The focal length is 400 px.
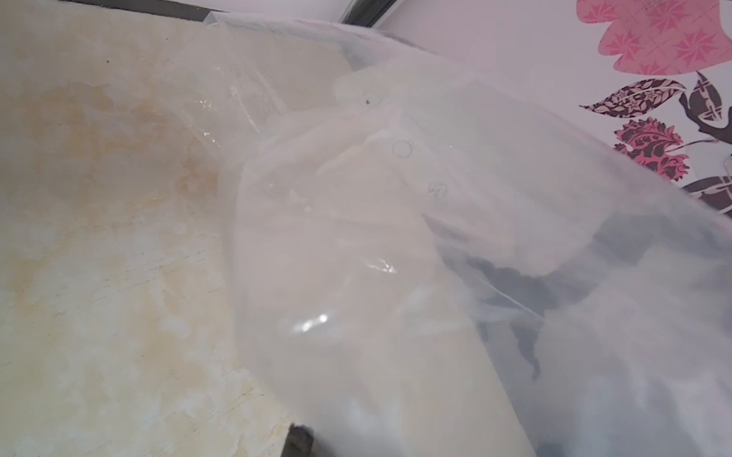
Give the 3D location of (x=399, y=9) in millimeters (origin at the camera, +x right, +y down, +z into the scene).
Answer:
(51, -342, 680)

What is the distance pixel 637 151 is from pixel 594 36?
0.144 meters

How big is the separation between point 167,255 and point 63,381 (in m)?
0.117

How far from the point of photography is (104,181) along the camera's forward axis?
314 mm

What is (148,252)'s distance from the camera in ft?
1.052

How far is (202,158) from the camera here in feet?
1.295

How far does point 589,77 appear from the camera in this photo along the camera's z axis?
0.561 meters

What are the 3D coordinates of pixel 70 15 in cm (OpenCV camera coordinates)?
(-28.0, -18.9, 34.2)

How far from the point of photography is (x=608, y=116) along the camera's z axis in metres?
0.559

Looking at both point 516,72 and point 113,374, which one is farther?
point 516,72

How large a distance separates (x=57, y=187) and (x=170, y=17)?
259mm

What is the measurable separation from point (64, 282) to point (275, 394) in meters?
0.192

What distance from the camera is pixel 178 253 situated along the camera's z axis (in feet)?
1.116

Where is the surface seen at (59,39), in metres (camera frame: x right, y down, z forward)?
(-0.278, -0.160, 0.326)

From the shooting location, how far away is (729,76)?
49.3cm

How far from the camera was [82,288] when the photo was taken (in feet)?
0.903

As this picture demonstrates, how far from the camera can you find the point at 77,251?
0.921 ft

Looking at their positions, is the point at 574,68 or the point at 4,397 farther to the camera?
the point at 574,68

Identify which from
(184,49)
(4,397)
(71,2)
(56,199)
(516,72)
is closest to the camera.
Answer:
(4,397)

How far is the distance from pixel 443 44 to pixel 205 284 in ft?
1.683

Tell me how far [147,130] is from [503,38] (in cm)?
49.9

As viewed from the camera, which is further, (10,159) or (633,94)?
(633,94)

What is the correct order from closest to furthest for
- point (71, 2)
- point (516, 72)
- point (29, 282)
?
point (29, 282) → point (71, 2) → point (516, 72)
